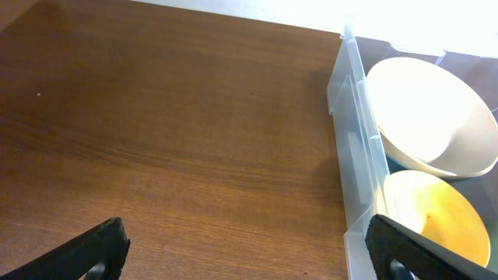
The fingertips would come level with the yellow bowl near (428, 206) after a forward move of 0.186 m.
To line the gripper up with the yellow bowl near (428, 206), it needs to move 0.233 m right.
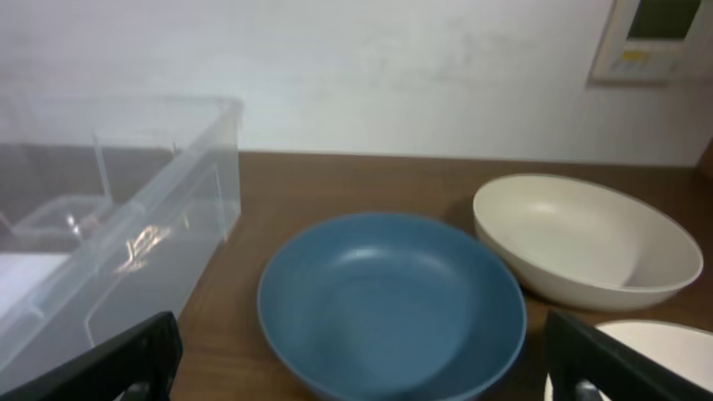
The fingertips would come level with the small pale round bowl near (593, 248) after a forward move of 0.275 m.
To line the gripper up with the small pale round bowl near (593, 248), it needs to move 0.269 m right.
